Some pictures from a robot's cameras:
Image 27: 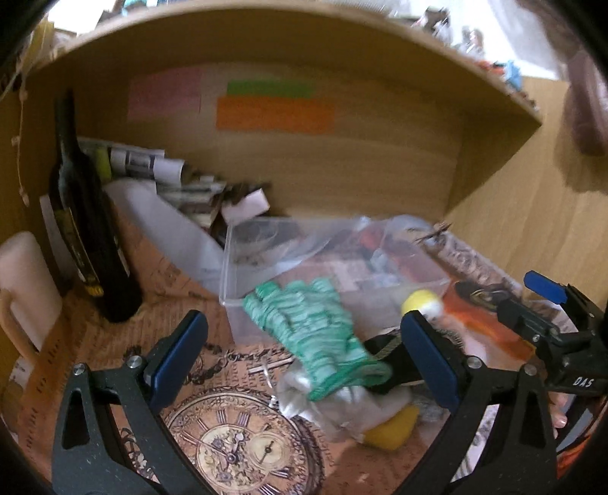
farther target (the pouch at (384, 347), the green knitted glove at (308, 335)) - the pouch
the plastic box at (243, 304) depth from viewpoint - 0.179 metres
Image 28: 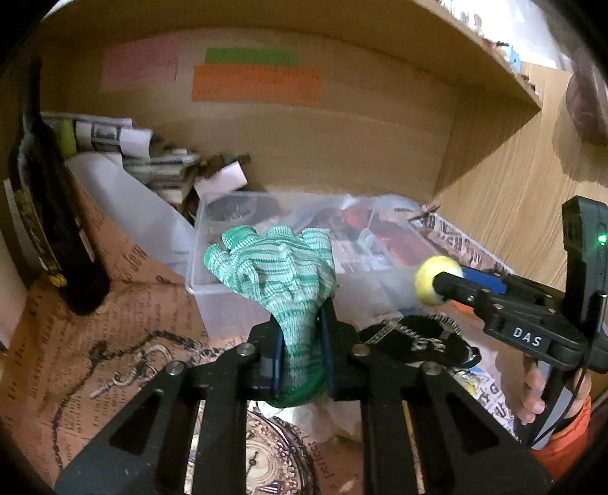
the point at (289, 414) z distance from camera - 0.146 metres
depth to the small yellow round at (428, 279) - 0.180 metres
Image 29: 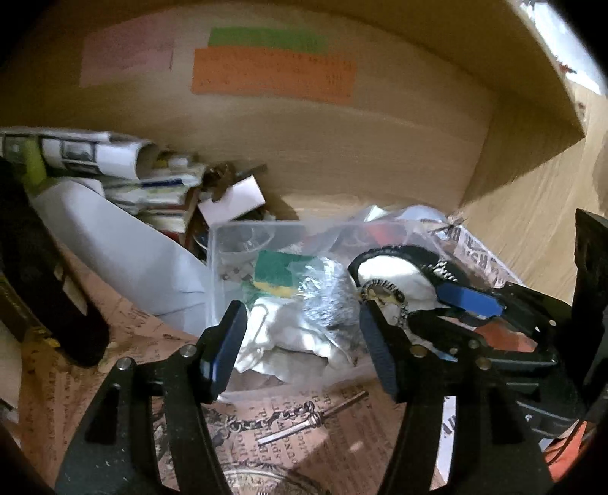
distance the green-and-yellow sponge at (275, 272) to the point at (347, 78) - 0.259 metres
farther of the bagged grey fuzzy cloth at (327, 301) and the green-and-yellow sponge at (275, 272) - the green-and-yellow sponge
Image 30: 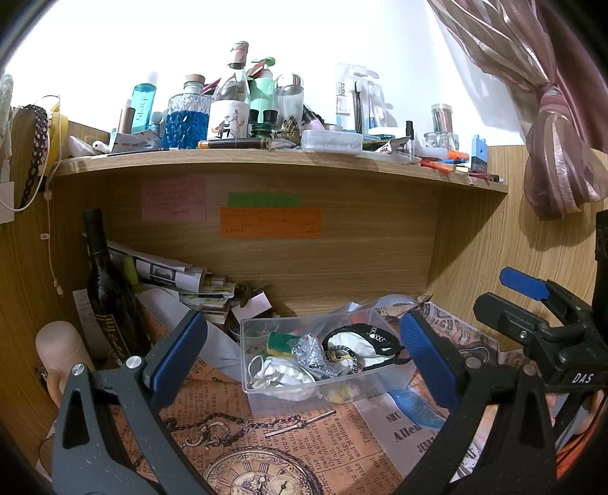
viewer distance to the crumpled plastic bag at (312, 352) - 0.289 metres
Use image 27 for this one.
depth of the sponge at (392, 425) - 0.125 metres
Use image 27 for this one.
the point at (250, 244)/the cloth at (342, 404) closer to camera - the cloth at (342, 404)
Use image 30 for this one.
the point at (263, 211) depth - 0.454 metres
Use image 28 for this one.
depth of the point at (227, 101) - 0.299 metres
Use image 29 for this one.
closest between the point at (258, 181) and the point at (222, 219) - the point at (222, 219)
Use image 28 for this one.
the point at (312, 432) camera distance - 0.134 metres
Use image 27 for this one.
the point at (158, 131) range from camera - 0.317 metres
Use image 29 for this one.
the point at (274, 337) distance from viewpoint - 0.159 metres
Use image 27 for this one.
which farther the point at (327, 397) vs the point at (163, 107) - the point at (163, 107)
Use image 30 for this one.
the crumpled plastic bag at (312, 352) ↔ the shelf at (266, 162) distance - 0.241 metres
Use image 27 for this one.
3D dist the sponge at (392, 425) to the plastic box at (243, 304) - 0.150 metres
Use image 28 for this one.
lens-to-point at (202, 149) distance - 0.331 metres
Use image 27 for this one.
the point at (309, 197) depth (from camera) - 0.440 metres
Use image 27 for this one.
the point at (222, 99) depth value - 0.318 metres
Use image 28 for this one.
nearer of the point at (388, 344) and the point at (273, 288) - the point at (273, 288)
